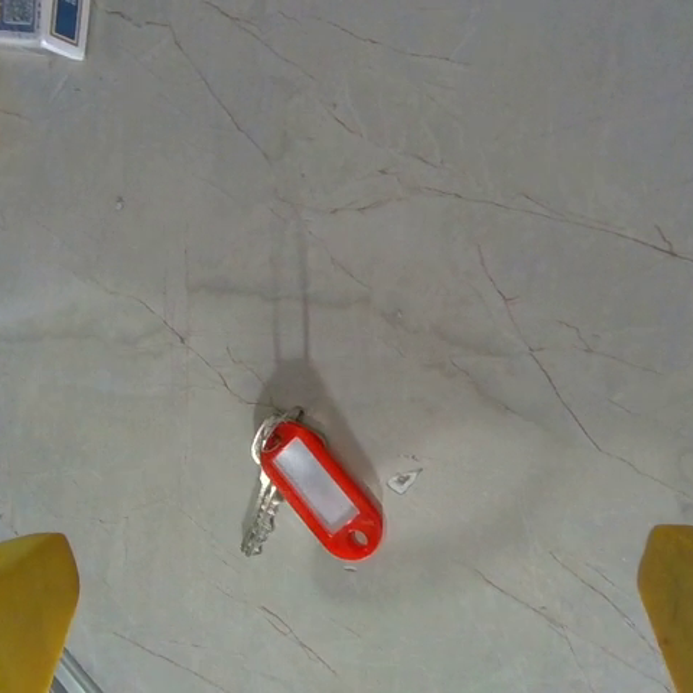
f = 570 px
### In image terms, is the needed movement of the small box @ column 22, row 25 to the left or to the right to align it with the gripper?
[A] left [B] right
B

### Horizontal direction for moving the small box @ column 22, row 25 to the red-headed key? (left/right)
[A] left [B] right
B

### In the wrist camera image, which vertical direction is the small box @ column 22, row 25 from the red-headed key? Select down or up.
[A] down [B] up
B

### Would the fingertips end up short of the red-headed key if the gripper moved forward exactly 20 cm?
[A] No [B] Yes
A

